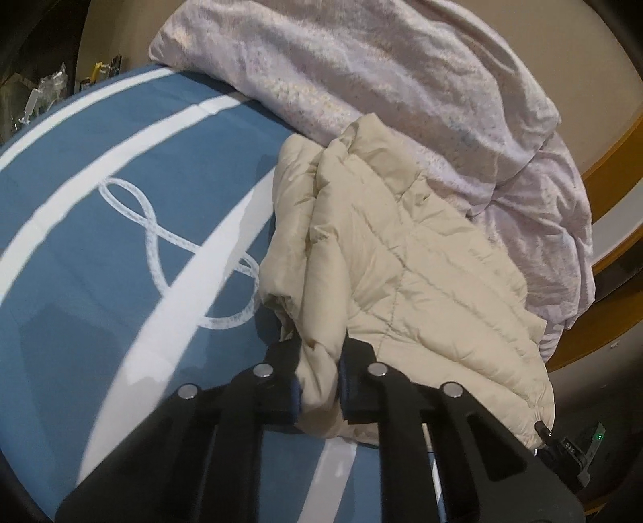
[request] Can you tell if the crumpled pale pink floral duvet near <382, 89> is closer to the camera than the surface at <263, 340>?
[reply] No
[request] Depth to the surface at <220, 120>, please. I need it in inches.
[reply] 9.0in
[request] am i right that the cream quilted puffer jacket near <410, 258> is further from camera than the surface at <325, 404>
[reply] Yes
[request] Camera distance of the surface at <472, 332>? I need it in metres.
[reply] 0.177m
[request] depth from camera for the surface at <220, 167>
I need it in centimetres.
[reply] 19.6cm
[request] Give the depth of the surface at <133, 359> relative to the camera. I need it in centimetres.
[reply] 9.8cm
